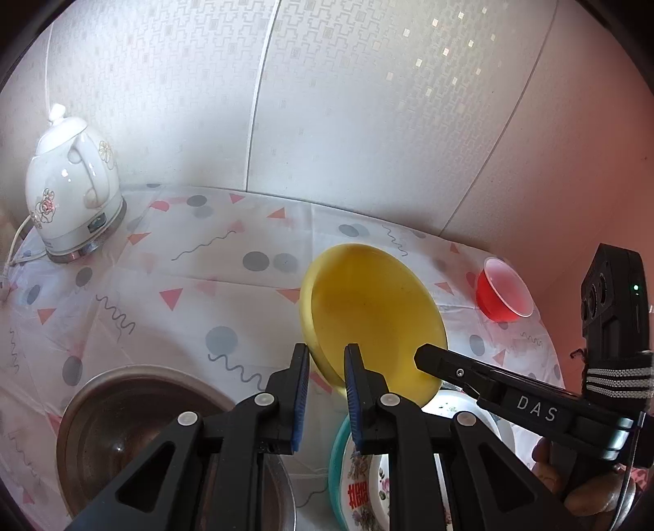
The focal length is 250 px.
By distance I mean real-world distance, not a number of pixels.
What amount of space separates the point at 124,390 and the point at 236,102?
343 mm

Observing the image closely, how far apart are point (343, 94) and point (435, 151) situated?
0.176 meters

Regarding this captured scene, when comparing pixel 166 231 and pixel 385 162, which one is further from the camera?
pixel 385 162

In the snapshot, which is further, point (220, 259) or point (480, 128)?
point (480, 128)

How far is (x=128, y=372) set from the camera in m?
0.125

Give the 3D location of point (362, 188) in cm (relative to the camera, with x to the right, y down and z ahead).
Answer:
(6.1, -16.0, 38.9)

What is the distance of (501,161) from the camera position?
34.1 cm

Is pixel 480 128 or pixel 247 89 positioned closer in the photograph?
pixel 247 89

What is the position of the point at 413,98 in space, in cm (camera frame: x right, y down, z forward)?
(12.5, -26.4, 26.5)

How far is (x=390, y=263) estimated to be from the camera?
0.610ft

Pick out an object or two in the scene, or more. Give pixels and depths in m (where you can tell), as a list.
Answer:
- white ceramic electric kettle [74, 196]
- yellow bowl [370, 311]: 0.186 m
- steel bowl [123, 425]

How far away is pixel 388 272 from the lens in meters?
0.188

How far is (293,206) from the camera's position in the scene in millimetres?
363

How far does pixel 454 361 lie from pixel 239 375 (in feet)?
0.556

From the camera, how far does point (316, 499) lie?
0.483 feet

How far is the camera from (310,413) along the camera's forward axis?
0.195 metres

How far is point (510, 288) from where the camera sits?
34.6 cm

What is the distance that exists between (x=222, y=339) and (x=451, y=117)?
0.427 m
